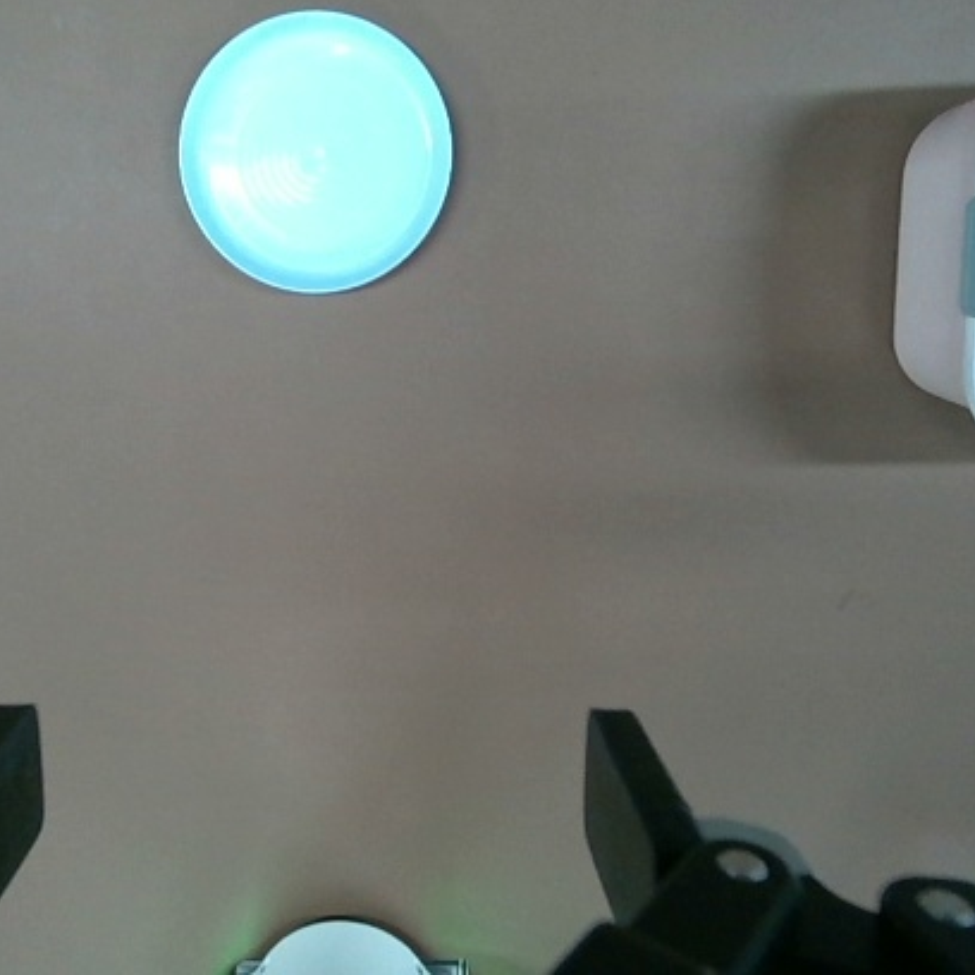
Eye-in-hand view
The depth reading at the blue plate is 24.9 inches.
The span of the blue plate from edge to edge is 7.2 inches.
